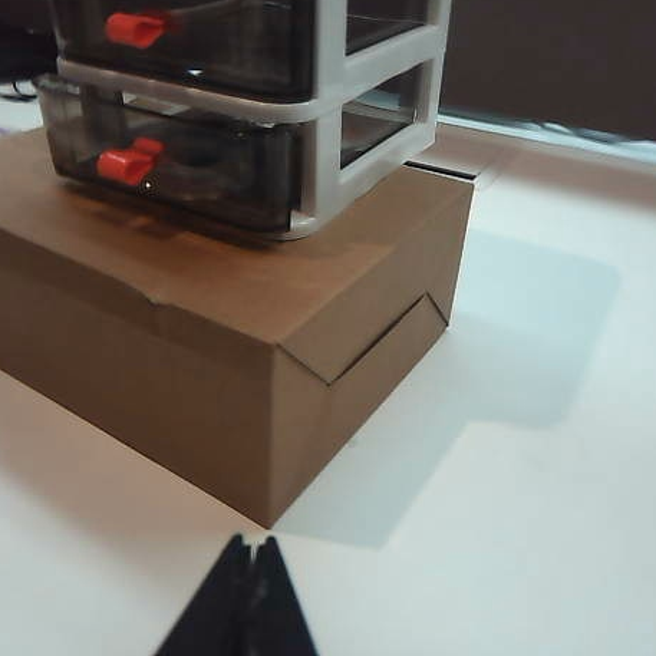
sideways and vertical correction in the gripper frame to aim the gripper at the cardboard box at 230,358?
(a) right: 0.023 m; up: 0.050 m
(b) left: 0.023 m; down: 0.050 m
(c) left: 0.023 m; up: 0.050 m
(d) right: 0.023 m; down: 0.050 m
(b) left: 0.023 m; down: 0.050 m

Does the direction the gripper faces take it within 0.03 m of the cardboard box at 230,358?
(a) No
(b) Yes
(a) No

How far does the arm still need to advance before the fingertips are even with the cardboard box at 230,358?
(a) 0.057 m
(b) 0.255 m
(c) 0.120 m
(c) 0.120 m

